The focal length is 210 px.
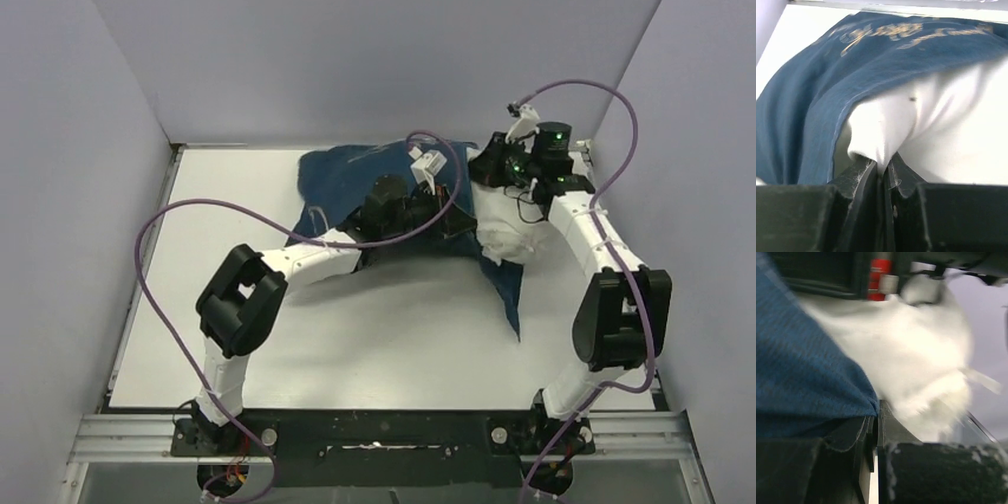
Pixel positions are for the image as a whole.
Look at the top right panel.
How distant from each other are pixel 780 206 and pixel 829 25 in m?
0.63

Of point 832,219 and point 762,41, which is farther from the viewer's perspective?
point 762,41

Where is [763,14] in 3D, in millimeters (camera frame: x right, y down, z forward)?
(-408, -384, 708)

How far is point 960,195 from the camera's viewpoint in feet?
0.11

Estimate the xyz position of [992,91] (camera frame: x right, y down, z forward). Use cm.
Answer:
(12.6, -3.9, 23.2)

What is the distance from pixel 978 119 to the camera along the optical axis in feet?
0.76

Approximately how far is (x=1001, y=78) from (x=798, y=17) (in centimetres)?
66.3

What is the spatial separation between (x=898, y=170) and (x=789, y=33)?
72.3 cm

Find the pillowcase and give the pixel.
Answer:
[807,90]

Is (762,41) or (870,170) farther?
(762,41)

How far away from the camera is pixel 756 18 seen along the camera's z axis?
695 millimetres

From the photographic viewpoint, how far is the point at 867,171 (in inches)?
3.67

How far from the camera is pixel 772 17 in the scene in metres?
0.73

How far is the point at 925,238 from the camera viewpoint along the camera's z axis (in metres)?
0.03

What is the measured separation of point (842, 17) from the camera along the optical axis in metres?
0.56

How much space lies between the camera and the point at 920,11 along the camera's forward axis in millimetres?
442

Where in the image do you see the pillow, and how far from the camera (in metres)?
(969, 136), 0.230 metres

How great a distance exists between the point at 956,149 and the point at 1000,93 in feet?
0.27

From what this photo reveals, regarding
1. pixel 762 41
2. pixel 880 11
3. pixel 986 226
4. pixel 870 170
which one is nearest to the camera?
pixel 986 226
